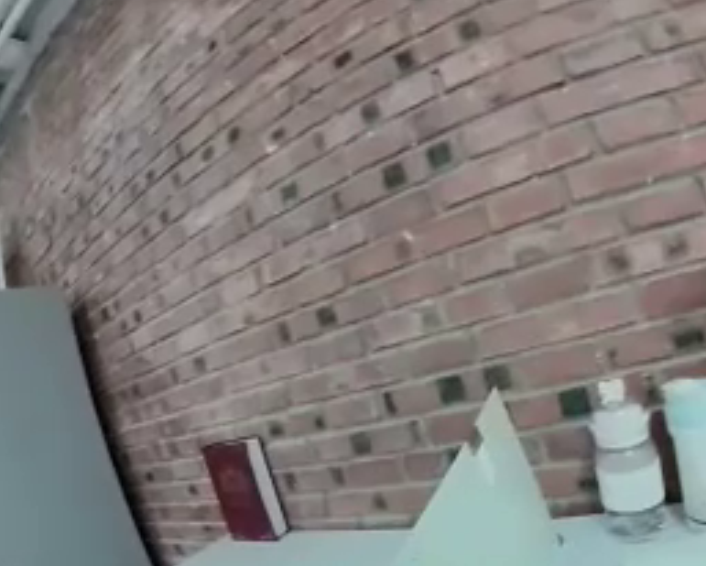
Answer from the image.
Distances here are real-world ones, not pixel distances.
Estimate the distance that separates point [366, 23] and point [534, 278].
Best guess: 51.9 cm.
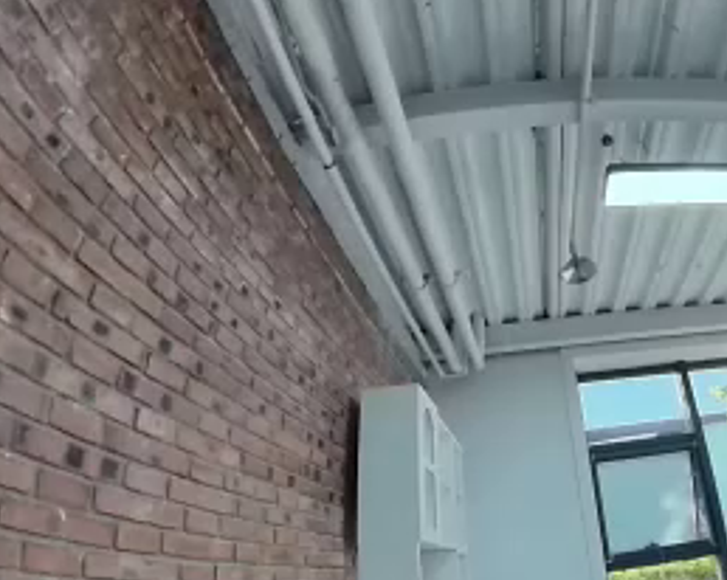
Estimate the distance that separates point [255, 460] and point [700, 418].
Best guess: 310.1 cm.
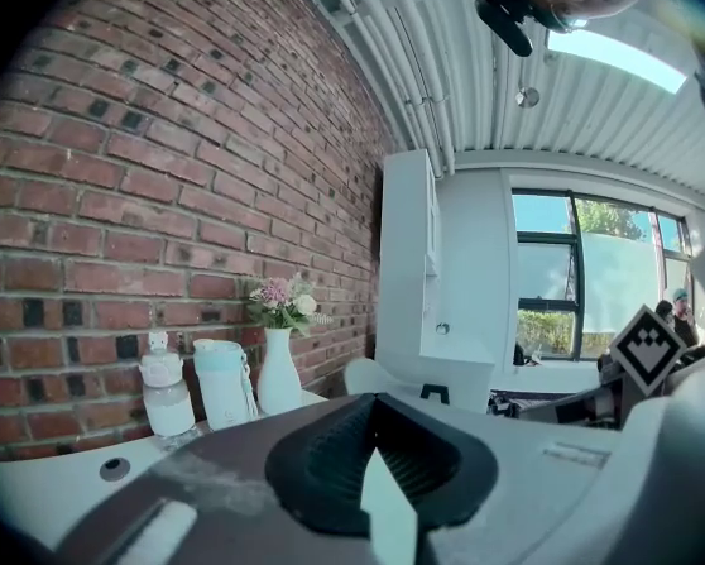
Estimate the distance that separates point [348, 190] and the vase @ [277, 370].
Best guess: 78.9 cm.
